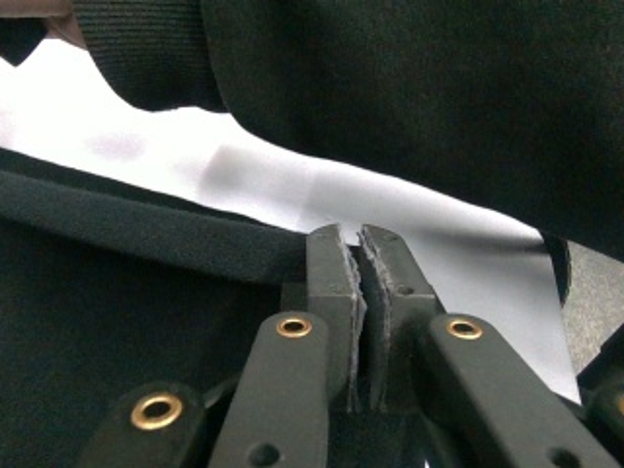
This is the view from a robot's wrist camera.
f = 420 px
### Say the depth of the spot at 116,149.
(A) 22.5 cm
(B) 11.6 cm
(A)

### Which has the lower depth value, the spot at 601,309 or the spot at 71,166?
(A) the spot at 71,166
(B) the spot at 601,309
(A)

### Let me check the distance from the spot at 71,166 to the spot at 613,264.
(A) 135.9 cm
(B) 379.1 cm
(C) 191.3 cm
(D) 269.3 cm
(A)

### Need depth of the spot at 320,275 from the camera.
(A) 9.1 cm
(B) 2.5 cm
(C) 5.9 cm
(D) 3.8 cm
(A)

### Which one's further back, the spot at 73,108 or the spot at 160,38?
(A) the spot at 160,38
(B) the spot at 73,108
(B)

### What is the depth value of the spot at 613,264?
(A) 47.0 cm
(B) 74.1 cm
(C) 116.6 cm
(C)

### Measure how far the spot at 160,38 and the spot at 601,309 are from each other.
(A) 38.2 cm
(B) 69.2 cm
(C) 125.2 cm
(C)

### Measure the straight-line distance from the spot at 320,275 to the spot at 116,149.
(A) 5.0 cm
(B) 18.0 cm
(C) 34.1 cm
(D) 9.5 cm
(B)

